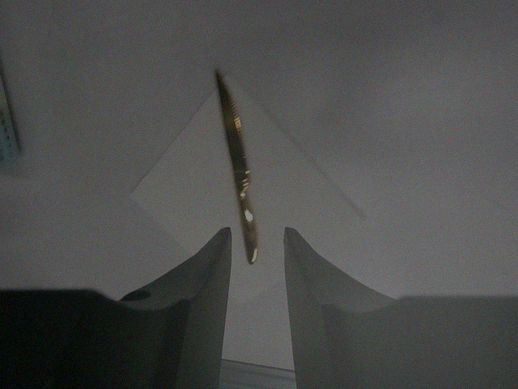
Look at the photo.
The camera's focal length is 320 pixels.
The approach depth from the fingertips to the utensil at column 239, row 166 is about 15.4 cm.
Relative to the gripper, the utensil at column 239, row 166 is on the left.
